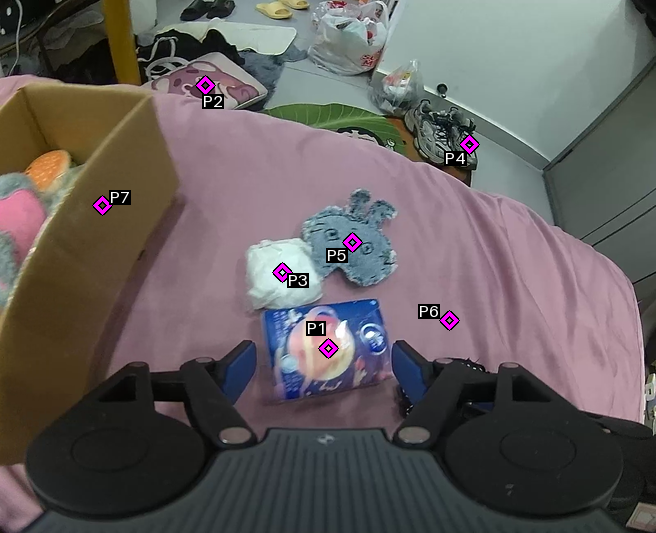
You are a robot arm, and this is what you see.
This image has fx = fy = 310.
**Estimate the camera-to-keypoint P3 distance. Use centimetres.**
16.9

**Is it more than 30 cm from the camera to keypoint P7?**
no

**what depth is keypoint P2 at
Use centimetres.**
71.0

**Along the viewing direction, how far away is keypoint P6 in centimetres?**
20.5

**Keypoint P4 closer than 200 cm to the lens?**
yes

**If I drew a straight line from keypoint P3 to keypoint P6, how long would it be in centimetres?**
12.3

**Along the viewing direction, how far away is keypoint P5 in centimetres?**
19.4

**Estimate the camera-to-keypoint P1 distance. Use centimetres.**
16.5

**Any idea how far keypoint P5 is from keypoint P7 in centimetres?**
14.6

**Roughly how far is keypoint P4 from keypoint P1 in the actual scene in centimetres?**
99.7

